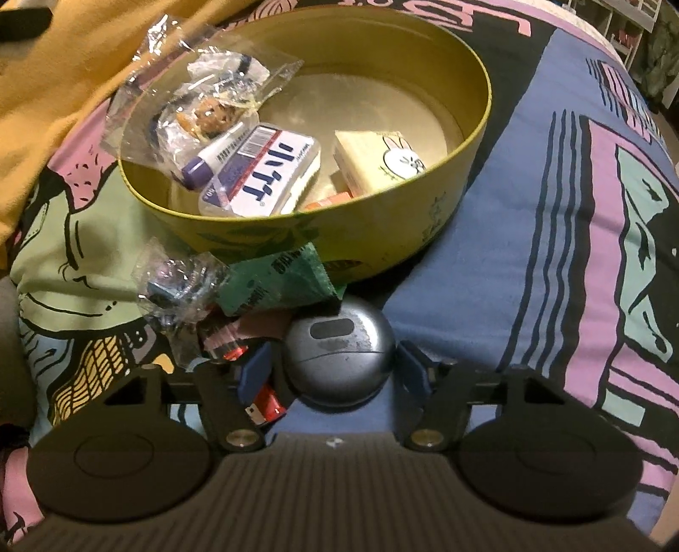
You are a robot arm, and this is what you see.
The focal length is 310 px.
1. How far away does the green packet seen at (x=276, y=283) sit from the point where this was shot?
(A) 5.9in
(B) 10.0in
(A)
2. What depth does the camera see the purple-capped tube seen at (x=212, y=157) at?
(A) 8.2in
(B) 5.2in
(A)
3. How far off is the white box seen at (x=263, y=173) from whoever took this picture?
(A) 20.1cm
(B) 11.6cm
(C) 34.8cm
(A)
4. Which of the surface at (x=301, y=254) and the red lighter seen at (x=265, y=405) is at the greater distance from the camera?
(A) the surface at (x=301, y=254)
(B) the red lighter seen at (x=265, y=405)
(B)
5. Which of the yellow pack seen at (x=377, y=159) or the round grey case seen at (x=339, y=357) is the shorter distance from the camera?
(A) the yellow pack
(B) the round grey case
(B)
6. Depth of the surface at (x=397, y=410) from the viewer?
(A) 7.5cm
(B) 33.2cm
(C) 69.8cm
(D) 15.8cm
(D)
